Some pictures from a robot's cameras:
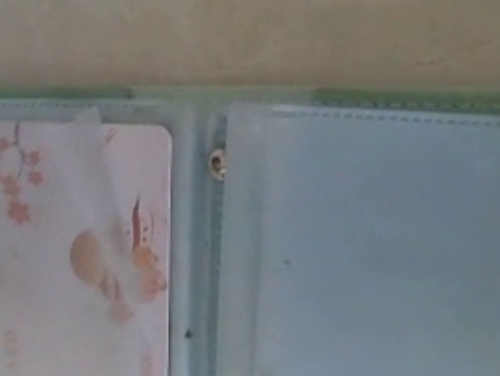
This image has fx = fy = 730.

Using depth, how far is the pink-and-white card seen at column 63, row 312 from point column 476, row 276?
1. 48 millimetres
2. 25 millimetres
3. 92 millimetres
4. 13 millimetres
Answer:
3
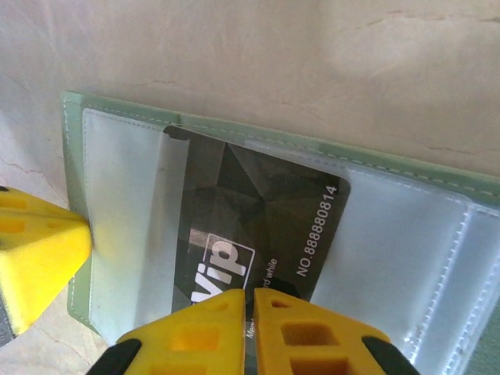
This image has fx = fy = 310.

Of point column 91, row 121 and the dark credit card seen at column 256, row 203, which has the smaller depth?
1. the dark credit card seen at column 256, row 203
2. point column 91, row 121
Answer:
1
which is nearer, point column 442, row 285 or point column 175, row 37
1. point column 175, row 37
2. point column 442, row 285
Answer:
2
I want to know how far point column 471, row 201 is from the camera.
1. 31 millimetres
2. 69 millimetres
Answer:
2
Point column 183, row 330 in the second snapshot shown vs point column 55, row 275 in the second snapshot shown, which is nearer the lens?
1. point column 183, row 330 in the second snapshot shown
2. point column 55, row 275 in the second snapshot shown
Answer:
1
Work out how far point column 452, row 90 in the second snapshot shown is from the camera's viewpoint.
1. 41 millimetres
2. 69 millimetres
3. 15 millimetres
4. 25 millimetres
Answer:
2
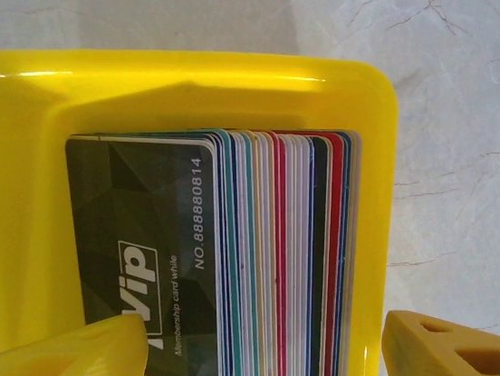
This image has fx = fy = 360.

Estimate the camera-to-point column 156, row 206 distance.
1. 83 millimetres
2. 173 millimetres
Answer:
1
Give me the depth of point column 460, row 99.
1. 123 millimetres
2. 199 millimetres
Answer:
1
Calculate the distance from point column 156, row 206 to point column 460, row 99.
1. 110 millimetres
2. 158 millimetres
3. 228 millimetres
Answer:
1
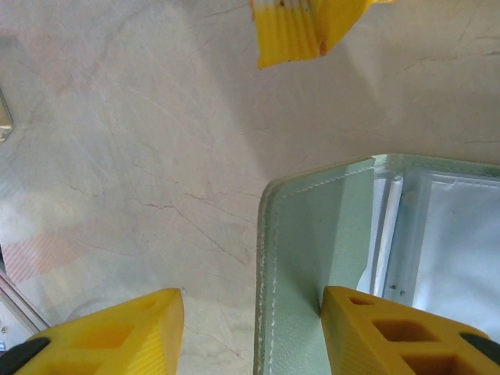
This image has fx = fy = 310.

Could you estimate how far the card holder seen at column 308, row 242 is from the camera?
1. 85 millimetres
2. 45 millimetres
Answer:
1
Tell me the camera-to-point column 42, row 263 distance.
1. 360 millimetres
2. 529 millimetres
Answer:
1
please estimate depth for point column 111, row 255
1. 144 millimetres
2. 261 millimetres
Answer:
2
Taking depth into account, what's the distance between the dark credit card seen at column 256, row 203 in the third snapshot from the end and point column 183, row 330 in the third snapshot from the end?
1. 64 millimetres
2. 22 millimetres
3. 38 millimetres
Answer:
3
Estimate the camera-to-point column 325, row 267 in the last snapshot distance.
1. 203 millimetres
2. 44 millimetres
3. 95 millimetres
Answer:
3
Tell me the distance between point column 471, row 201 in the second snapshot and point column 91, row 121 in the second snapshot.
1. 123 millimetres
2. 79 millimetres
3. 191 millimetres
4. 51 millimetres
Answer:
1
